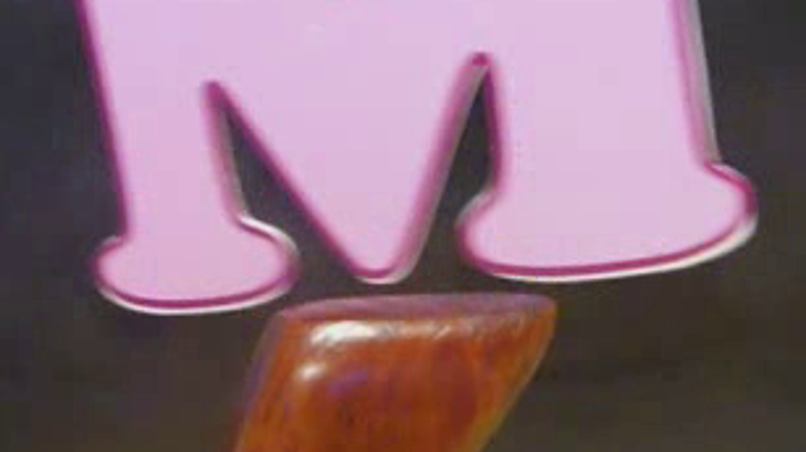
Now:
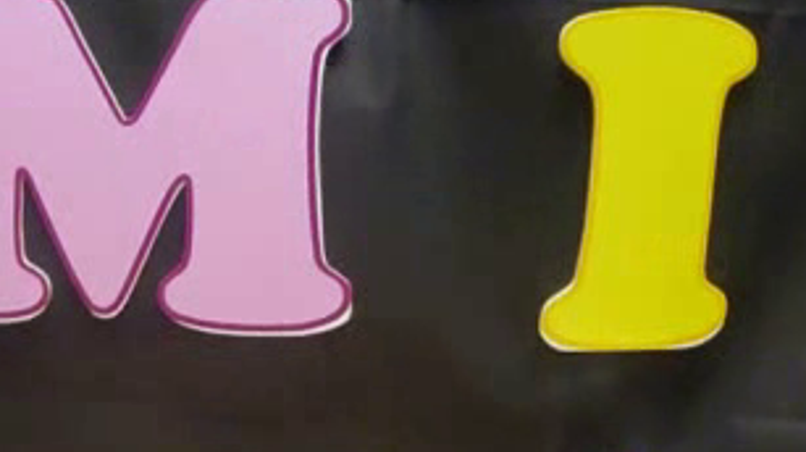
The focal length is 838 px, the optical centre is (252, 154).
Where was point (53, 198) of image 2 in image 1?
[270, 118]
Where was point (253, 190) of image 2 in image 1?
[594, 61]
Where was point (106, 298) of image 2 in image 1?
[381, 255]
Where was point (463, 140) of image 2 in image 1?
out of view
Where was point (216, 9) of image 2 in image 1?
out of view
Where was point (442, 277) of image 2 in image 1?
out of view
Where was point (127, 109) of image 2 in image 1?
out of view
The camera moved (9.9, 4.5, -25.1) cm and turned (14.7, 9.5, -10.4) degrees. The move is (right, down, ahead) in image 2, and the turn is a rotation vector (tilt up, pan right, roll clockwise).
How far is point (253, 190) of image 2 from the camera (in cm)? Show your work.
Match in image 1: (594, 61)
Lens distortion: too large to triangulate
Depth ≈ 64.8 cm
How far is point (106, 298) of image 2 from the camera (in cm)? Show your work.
Match in image 1: (381, 255)
Lens distortion: too large to triangulate
Depth ≈ 66.3 cm
